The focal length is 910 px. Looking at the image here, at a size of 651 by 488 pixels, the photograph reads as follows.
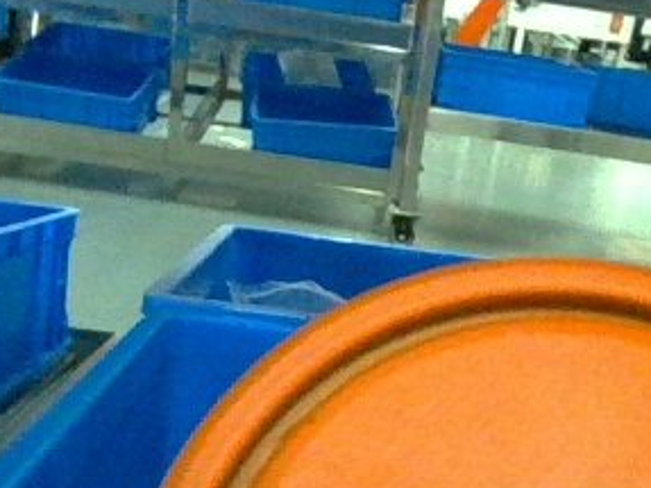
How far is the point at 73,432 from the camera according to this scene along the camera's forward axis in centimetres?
37.6

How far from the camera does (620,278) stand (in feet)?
0.281

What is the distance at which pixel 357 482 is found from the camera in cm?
8.3

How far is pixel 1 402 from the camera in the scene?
2.814 ft

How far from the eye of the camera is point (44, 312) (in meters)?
0.986

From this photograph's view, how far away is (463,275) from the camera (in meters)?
0.087

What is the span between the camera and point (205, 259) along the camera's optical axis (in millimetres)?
811

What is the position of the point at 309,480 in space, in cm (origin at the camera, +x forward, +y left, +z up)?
(8.3, 0.1, -2.2)

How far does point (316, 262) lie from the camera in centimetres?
106.6

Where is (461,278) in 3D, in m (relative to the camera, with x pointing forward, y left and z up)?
(0.087, -0.013, -0.003)

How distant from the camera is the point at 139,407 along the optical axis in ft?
1.698
